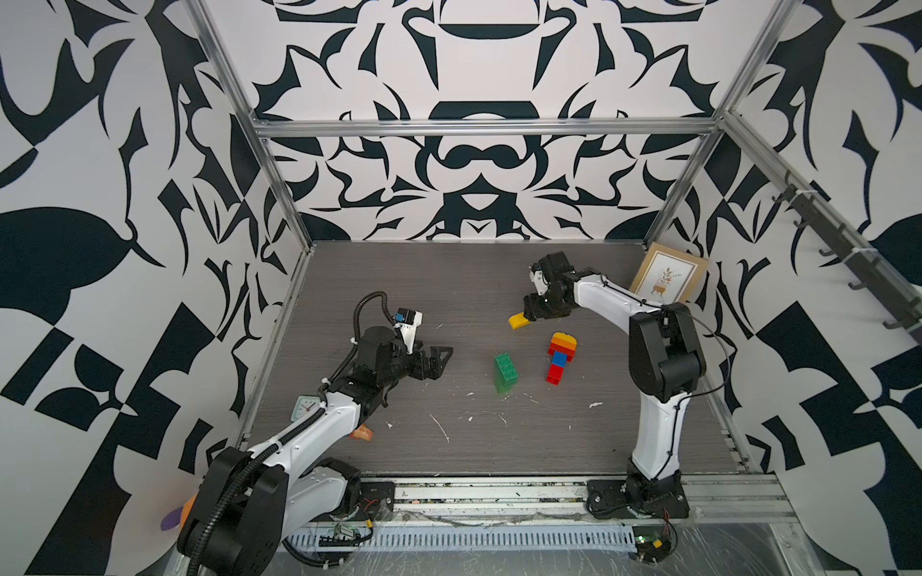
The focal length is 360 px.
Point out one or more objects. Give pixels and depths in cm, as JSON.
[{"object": "red square lego brick", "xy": [554, 376], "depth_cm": 90.6}, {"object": "blue square lego brick", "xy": [557, 360], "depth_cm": 96.3}, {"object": "small colourful toy figure", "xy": [362, 432], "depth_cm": 82.3}]
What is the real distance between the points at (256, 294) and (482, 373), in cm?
65.3
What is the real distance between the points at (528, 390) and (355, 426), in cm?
46.2
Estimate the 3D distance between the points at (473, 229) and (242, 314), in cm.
72.2
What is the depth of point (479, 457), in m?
0.817
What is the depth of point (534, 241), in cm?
126.7
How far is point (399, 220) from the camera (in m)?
1.209
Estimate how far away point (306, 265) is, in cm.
120.4
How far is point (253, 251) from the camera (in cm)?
97.9
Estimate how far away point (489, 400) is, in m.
0.898
